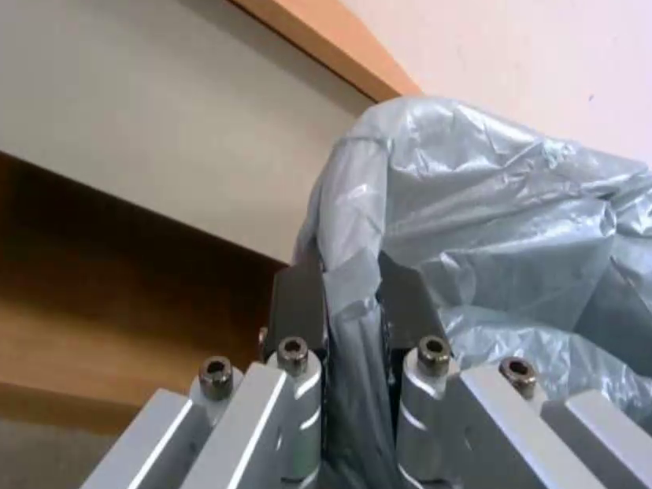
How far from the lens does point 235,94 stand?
0.942 feet

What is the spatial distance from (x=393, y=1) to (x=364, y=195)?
614mm

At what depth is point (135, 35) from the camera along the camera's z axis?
0.25m

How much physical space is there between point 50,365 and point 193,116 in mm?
293

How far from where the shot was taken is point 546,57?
0.78m

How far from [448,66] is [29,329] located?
0.72 m

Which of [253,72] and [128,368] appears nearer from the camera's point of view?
[253,72]

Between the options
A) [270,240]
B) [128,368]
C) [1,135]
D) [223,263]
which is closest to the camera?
[1,135]

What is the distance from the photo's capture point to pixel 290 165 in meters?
0.33

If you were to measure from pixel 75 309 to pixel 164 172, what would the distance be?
26.4 cm

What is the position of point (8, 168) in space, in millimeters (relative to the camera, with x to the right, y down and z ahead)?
(-372, -67, 428)

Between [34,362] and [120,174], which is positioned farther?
[34,362]

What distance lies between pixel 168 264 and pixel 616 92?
0.96m

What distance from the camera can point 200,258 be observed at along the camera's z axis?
2.136ft

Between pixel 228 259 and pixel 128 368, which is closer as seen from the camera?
pixel 128 368

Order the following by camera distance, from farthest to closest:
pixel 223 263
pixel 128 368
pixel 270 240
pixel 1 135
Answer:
pixel 223 263 → pixel 128 368 → pixel 270 240 → pixel 1 135

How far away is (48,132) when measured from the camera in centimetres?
26.7

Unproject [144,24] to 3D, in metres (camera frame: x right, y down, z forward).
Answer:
(-0.120, -0.109, 0.249)

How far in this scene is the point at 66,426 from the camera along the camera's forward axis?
430 mm

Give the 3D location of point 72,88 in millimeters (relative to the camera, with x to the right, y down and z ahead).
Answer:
(-175, -81, 256)

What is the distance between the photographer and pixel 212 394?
0.09m

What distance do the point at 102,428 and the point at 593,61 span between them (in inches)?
39.42

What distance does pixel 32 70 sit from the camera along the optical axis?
0.24 m
